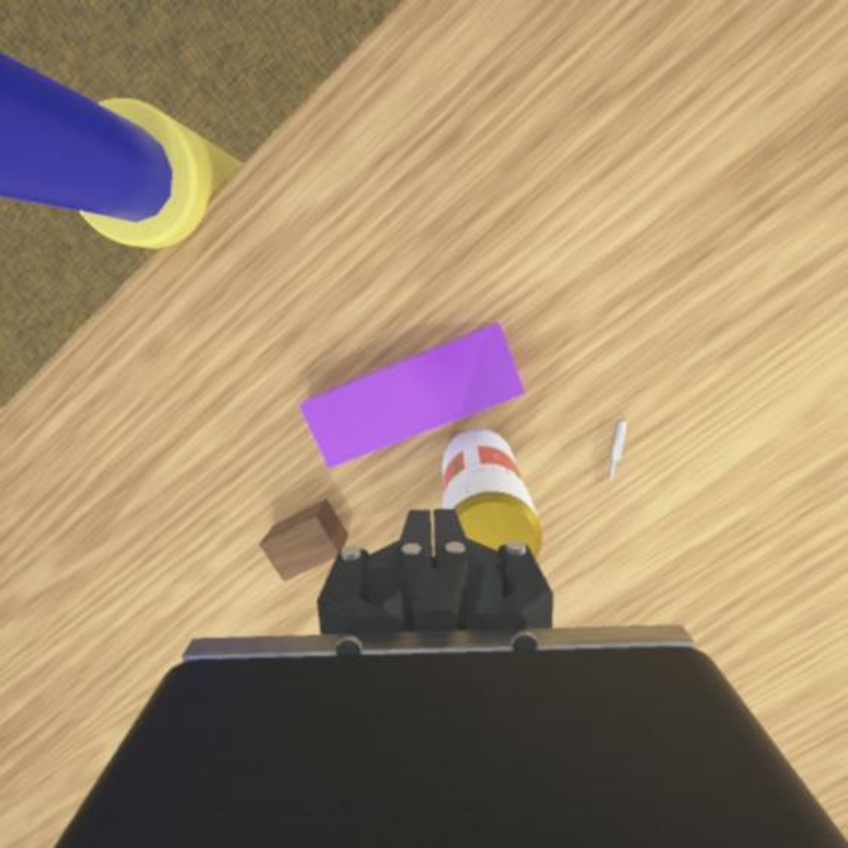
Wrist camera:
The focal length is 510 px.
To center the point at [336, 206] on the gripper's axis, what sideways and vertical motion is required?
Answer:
left: 6.3 cm; up: 12.3 cm
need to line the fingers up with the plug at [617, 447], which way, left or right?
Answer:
right
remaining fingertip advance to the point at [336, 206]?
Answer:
24.2 cm
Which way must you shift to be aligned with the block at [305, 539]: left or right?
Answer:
left
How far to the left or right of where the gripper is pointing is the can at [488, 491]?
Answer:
right: 3.1 cm
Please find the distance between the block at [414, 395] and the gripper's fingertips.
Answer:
20.9 cm
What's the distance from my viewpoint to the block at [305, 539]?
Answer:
38.0 cm
